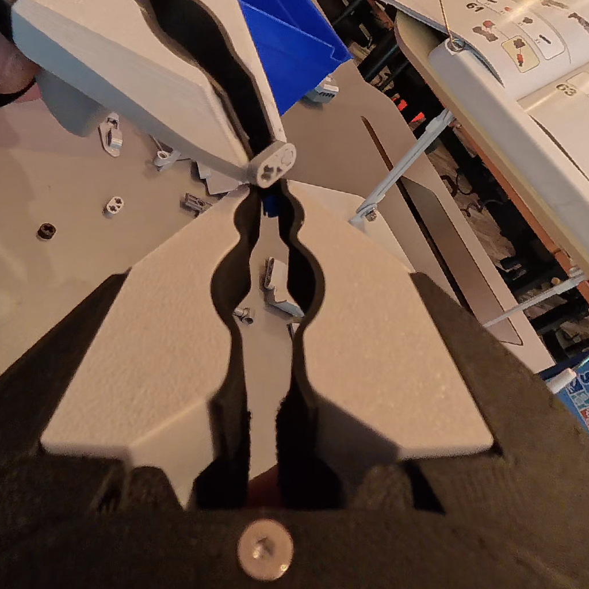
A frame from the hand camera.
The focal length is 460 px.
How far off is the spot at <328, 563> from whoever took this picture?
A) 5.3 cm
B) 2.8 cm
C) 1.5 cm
A
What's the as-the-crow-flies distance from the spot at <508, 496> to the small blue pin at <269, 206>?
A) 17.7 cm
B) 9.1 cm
B
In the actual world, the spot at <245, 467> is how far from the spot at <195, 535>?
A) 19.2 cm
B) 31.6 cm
A
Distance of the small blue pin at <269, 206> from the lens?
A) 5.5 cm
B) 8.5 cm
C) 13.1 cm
C
